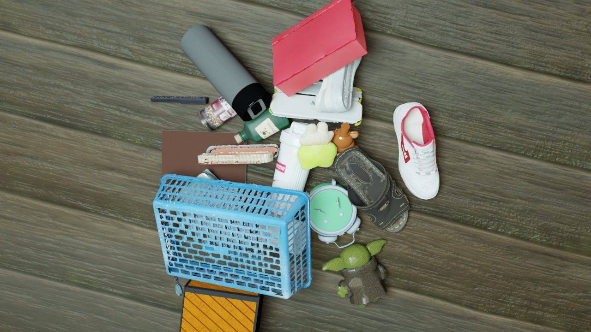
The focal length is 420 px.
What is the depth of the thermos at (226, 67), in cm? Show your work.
Edge pixels: (187, 30), (261, 113)
Actual size across the line of sight ≈ 25.2 cm
Size in the image = √((261 − 187)² + (113 − 30)²) = 111 px
Distance from the camera = focal length × actual size / size in the image = 420 × 25.2 / 111 = 95.4 cm
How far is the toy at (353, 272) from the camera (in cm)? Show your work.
Edge pixels: (355, 243), (356, 305)
Actual size across the line of sight ≈ 15.1 cm
Size in the image = √((356 − 355)² + (305 − 243)²) = 62 px
Distance from the camera = focal length × actual size / size in the image = 420 × 15.1 / 62 = 102.3 cm
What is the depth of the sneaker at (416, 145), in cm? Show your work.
Edge pixels: (411, 102), (421, 199)
Actual size across the line of sight ≈ 22.5 cm
Size in the image = √((421 − 411)² + (199 − 102)²) = 98 px
Distance from the camera = focal length × actual size / size in the image = 420 × 22.5 / 98 = 96.4 cm
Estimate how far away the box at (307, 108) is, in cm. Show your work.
Edge pixels: (269, 106), (362, 106)
Actual size across the line of sight ≈ 21.5 cm
Size in the image = 362 − 269 = 93 px
Distance from the camera = focal length × actual size / size in the image = 420 × 21.5 / 93 = 97.1 cm
